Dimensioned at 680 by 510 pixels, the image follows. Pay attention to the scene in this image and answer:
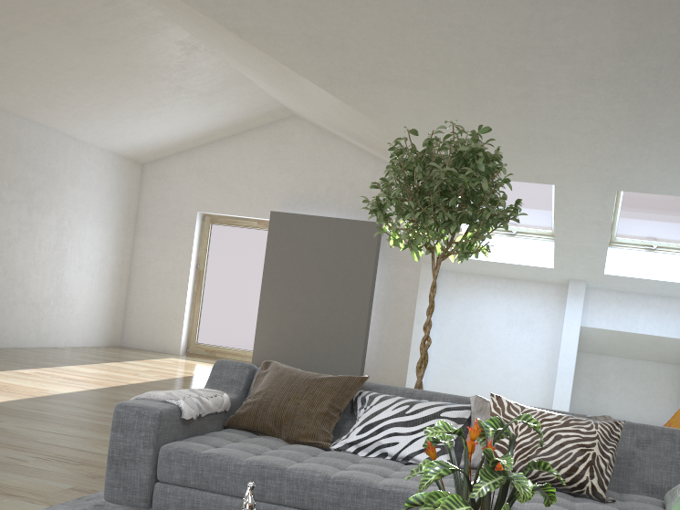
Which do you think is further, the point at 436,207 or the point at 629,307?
the point at 629,307

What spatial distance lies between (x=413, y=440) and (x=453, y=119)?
4.62 meters

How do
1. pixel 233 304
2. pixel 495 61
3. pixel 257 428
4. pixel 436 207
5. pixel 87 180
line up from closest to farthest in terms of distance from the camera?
pixel 257 428, pixel 436 207, pixel 495 61, pixel 87 180, pixel 233 304

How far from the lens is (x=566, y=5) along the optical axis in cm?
586

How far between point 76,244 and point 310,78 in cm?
532

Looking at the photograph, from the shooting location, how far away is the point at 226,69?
10095 millimetres

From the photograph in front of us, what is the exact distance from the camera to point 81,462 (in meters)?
4.45

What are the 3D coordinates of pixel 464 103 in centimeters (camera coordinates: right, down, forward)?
(109, -131, 716)

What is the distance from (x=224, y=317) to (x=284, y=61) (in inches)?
228

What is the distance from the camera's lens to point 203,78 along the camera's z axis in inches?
402

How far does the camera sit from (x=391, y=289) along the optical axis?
37.3ft

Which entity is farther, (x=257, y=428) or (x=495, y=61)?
(x=495, y=61)

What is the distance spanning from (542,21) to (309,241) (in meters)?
5.94

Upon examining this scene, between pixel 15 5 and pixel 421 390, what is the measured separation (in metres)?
6.02

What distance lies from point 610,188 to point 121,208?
24.1 ft

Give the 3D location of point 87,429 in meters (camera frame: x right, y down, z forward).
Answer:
(-1.67, 1.16, 5.43)

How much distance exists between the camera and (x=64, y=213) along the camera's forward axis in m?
11.1

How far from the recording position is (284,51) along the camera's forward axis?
7174 millimetres

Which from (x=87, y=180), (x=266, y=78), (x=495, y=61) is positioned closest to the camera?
(x=495, y=61)

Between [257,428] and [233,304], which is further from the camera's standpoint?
[233,304]

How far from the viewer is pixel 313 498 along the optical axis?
2907 mm

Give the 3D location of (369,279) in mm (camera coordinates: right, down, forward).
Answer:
(404, 341, 11151)

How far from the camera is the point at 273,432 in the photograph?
11.6 feet
